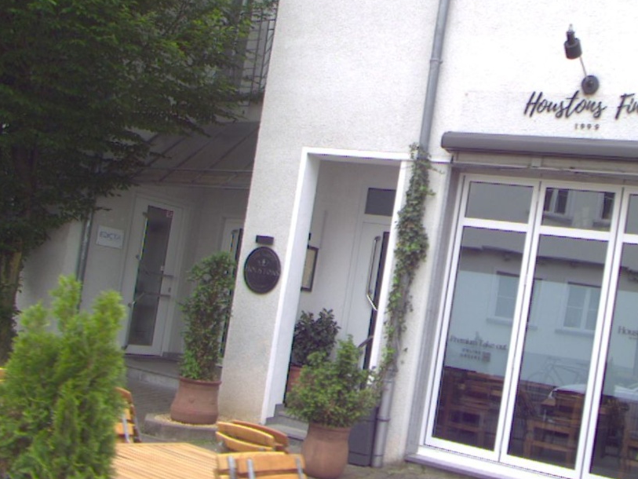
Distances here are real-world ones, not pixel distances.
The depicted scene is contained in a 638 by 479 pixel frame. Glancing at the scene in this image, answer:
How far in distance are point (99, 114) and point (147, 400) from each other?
312cm

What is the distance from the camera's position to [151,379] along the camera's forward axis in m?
10.2

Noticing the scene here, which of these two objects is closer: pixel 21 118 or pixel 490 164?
pixel 490 164

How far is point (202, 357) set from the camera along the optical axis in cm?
778

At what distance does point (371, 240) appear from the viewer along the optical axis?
29.6 feet

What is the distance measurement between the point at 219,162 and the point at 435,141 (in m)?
3.39

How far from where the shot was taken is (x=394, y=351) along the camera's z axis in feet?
23.7

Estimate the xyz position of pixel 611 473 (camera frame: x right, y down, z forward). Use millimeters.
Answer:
(2958, 2275, 7384)

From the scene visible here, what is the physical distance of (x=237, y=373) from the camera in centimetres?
834

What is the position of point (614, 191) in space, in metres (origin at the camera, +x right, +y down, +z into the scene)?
(2.65, -0.43, 6.72)

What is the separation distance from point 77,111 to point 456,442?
18.2 ft

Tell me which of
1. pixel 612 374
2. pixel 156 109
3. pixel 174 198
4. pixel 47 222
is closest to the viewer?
pixel 612 374

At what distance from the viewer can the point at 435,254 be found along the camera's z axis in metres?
7.34

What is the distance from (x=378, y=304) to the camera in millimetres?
8950

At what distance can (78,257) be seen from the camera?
10.8 metres

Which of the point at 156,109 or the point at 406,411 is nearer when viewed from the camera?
the point at 406,411

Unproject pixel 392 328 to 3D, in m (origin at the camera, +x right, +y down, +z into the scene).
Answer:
(0.71, 0.82, 7.34)

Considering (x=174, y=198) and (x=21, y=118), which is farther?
(x=174, y=198)

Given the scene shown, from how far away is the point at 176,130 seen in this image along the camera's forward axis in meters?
10.9

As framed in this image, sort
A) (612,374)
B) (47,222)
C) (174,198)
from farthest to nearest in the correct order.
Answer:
(174,198)
(47,222)
(612,374)

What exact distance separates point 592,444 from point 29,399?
19.5 ft

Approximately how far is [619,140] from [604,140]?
136 mm

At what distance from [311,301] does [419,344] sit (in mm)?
2218
